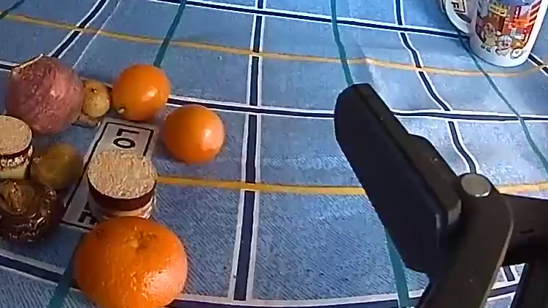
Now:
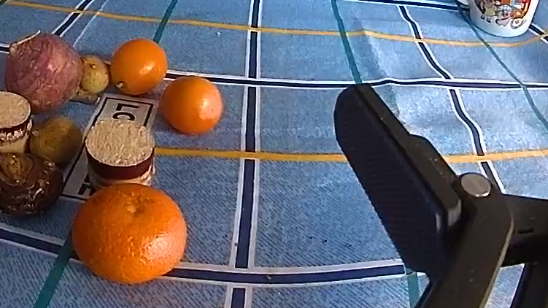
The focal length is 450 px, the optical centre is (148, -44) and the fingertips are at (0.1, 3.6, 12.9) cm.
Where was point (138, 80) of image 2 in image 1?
[140, 107]
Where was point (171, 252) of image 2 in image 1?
[172, 286]
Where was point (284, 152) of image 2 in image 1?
[283, 183]
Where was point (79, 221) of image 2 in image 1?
[80, 252]
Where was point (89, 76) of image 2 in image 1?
[90, 100]
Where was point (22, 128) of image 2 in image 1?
[23, 154]
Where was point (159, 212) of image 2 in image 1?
[161, 247]
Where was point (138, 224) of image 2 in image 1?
[141, 259]
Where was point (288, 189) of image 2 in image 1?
[287, 221]
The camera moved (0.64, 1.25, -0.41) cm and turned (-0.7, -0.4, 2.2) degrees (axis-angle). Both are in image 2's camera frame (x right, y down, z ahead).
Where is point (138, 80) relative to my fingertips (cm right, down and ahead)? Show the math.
In image 1: (140, 107)
Lens distortion: too large to triangulate
Depth ≈ 27.9 cm
Right of the camera ≈ -0.6 cm
Down from the camera ≈ 7.9 cm
Offset = (right, down, depth) - fingertips = (-0.6, 7.9, 27.9) - (0.1, 3.6, 12.9) = (-0.7, 4.3, 15.0) cm
Between the fingers? no
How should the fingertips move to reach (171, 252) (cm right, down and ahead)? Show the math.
In image 1: (172, 286)
Lens distortion: too large to triangulate
Depth ≈ 14.9 cm
Right of the camera ≈ 0.9 cm
Down from the camera ≈ 11.7 cm
Offset = (right, down, depth) - fingertips = (0.9, 11.7, 14.9) - (0.1, 3.6, 12.9) = (0.8, 8.1, 2.0) cm
Between the fingers? no
